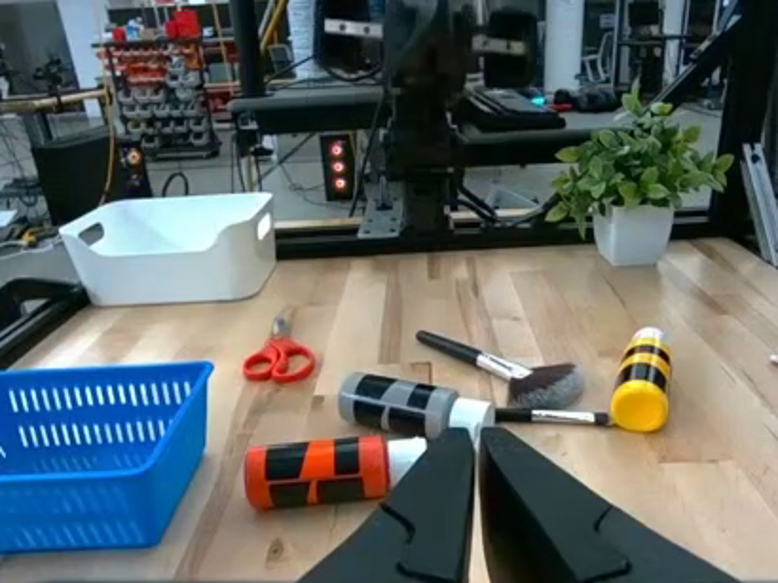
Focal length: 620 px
**Question:** Does moving the handle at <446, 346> a short way to the right in the image take it farther from the green plant?
**Answer:** No.

**Question:** Suppose another picture is butted against this photo's right edge. Is the green plant nearer that shared border than the opposite edge?
**Answer:** Yes.

**Question:** If this photo were printed on thin paper and held up to a light, would the bottle at <640, 388> look to the left or right of the handle when seen from the back?
**Answer:** Left.

**Question:** If the rule is 'grab the bottle at <640, 388> unless it is farther from the camera than the green plant', should the bottle at <640, 388> be grabbed?
**Answer:** Yes.

**Question:** If the items were numbered upward starting from the bottom of the picture, which of the green plant or the handle gets the smaller number?
**Answer:** The handle.

**Question:** If the picture loses rows of pixels from its top, does the handle outlast the green plant?
**Answer:** Yes.

